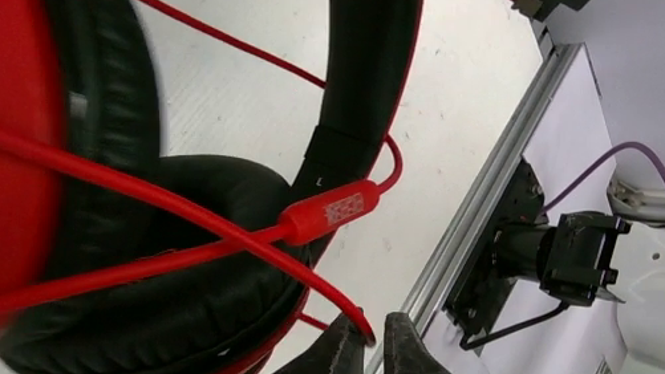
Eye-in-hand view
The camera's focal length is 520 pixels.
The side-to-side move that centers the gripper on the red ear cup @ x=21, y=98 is 51 mm left.
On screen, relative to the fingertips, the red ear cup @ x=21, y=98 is higher.
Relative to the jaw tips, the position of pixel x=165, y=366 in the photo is lower.
